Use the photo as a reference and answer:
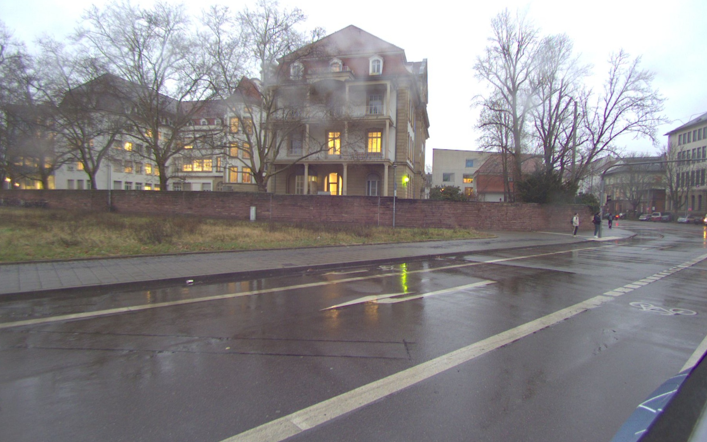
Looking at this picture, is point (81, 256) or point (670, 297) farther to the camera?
point (81, 256)

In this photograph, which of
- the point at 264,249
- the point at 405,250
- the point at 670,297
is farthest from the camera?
the point at 405,250

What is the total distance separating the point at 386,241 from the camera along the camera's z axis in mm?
16476

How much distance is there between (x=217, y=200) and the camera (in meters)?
34.1

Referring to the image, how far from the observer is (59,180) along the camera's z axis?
62965 millimetres

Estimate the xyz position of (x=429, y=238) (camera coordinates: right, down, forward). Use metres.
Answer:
(3.63, 0.78, 18.78)

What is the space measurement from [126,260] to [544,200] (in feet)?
105

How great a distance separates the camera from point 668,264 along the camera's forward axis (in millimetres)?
12947

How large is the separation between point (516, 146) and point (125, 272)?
38144 mm

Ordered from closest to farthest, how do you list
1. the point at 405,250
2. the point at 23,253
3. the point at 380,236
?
1. the point at 23,253
2. the point at 405,250
3. the point at 380,236

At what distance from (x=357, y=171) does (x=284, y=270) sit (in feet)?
114

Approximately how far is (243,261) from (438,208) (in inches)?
897

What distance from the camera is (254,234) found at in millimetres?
15772

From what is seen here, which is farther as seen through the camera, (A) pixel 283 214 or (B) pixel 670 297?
(A) pixel 283 214

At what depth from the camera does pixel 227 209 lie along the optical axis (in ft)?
111

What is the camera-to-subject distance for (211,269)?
891 cm

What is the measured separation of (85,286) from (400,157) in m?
38.0

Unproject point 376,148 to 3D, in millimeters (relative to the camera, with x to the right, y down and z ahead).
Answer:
(2588, -7790, 43591)

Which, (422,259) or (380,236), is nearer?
(422,259)

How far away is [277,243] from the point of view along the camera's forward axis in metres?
13.5

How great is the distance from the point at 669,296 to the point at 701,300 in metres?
0.44

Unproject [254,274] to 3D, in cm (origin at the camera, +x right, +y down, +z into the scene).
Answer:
(-237, 122, 922)

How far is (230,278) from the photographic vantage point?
28.7 feet
